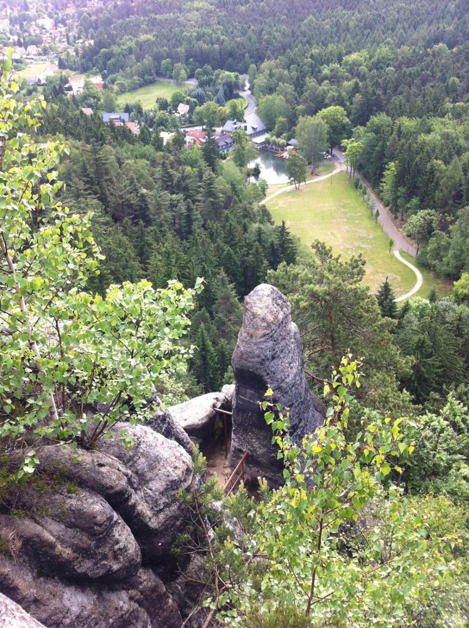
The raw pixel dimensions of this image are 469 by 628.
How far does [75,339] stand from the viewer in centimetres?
916

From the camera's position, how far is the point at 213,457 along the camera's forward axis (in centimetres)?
2188

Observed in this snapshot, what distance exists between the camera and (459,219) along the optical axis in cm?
6856

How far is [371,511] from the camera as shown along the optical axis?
16328 mm

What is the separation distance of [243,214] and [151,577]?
65.1 m

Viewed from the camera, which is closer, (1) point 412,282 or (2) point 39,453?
(2) point 39,453

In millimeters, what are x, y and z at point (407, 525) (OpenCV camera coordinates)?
(3284, 4020, 9422)

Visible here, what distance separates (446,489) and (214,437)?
10386mm

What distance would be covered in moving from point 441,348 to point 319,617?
3336 centimetres

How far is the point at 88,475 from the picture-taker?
10.4 meters

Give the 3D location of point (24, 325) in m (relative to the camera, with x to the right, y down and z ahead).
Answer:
(-3.83, 0.20, 9.02)

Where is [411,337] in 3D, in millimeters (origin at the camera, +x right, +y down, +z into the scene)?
(15554, 2052, 43531)

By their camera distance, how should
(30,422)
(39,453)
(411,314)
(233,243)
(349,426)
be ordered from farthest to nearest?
(233,243)
(411,314)
(349,426)
(39,453)
(30,422)

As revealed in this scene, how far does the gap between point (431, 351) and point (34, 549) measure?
115ft

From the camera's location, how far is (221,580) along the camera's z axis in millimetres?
10742

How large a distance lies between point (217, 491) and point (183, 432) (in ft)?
11.4

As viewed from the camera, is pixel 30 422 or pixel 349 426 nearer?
pixel 30 422

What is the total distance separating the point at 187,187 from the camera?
7738cm

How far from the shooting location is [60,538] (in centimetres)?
954

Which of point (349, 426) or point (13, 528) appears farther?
point (349, 426)

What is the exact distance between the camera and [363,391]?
26.6m

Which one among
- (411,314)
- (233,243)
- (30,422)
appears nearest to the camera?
(30,422)

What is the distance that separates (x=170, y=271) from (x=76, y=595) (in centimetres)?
4455
